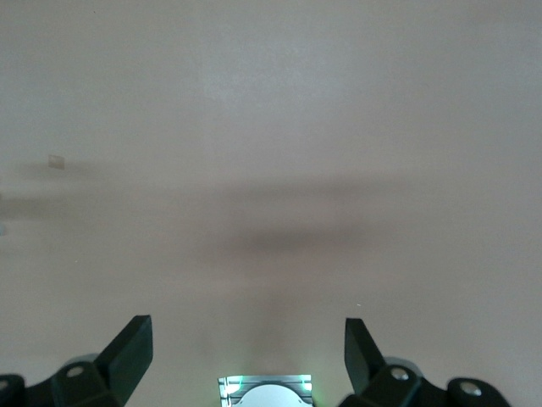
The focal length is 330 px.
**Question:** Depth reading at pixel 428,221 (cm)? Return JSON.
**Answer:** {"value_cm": 59.1}

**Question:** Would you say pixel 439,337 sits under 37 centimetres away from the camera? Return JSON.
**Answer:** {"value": false}

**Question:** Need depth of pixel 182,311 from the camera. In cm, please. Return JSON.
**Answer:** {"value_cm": 65.1}

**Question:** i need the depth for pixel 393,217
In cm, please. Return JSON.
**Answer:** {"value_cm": 59.1}

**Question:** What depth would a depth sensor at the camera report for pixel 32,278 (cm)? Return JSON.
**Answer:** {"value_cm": 64.2}

